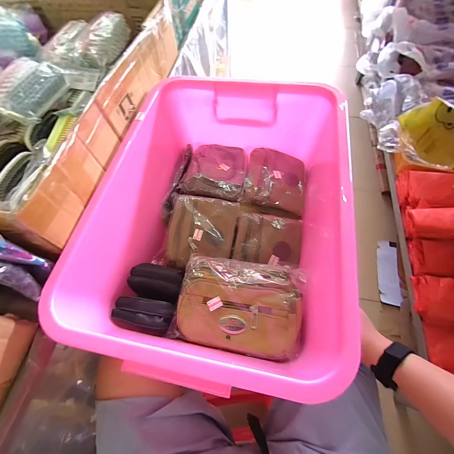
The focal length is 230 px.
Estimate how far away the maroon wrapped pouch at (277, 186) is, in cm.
56.4
